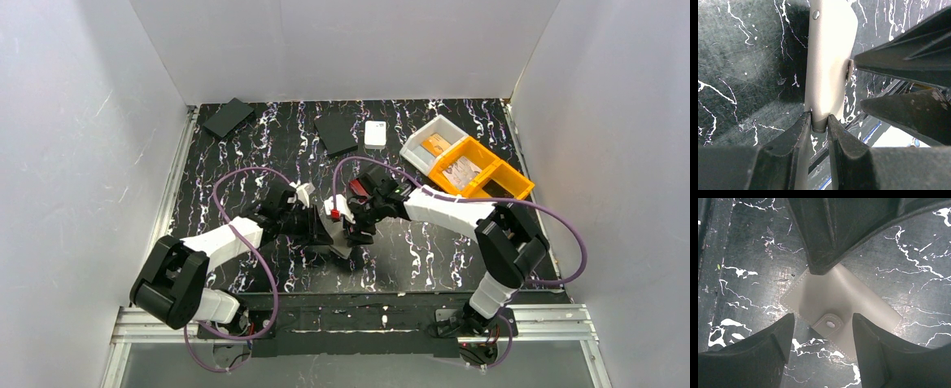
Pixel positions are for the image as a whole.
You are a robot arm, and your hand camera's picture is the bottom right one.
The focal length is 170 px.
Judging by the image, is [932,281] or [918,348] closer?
[918,348]

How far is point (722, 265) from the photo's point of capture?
208 mm

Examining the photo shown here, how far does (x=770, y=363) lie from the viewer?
0.085 meters

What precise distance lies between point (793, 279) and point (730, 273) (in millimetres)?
78

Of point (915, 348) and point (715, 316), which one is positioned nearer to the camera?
point (915, 348)

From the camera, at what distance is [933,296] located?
0.209 meters

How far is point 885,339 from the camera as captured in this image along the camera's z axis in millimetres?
85

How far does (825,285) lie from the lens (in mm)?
158

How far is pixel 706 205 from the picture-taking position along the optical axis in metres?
0.208

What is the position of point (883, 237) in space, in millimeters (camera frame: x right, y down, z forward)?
(71, -66, 206)

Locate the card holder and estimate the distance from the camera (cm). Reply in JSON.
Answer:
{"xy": [843, 293], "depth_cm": 15.7}

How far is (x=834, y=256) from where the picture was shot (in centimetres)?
13.0

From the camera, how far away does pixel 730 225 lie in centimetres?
20.6

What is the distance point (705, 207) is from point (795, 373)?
232mm

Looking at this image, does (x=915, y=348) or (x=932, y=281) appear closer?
(x=915, y=348)

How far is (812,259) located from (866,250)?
95mm

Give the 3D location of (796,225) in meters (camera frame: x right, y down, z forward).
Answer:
(-0.018, -0.044, 0.113)

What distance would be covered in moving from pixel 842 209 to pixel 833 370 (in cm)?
18.4
